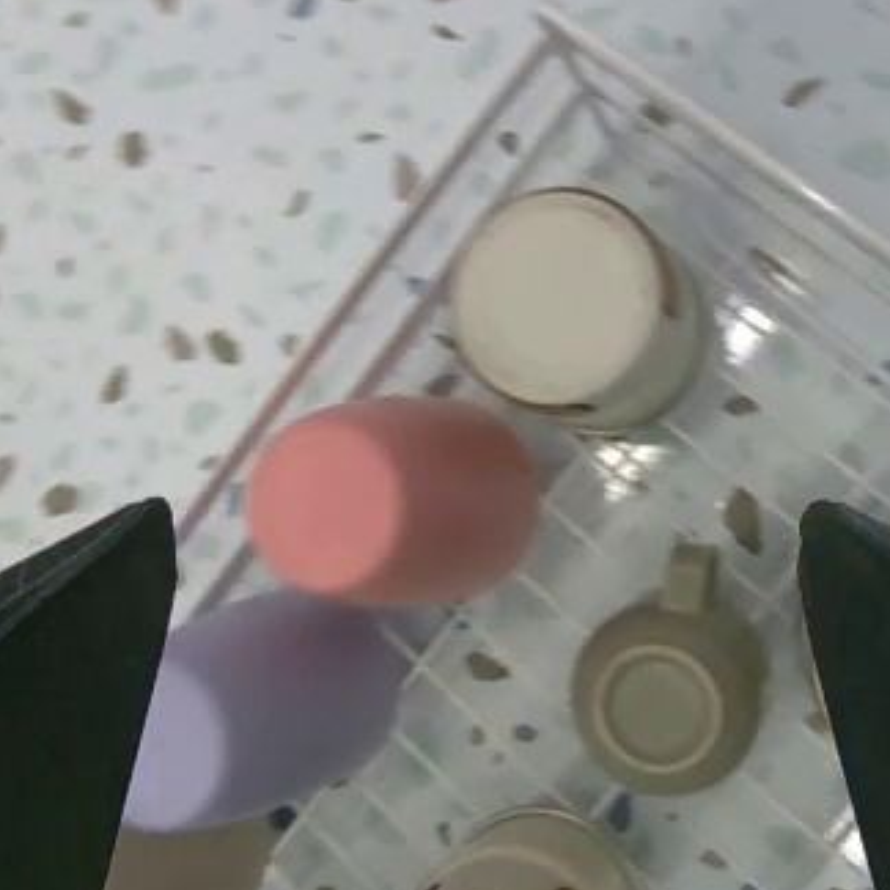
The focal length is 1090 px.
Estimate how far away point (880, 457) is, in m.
0.42
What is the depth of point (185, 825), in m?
0.32
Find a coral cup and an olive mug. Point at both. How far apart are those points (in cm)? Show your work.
Coral cup: at (388, 504), depth ≈ 31.1 cm
Olive mug: at (674, 690), depth ≈ 33.5 cm
Offset across the image ≈ 10.5 cm
Depth offset = 33.5 − 31.1 = 2.4 cm
Total distance = √(offset across the image² + depth offset²) = √(10.5² + 2.4²) = 10.8 cm
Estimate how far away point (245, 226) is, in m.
0.51
